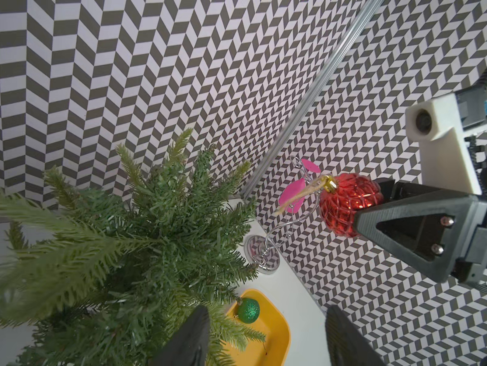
Q1. Is the gold cap located at 329,183 within a radius of 0.2 m around the gripper fingertips?
A1. yes

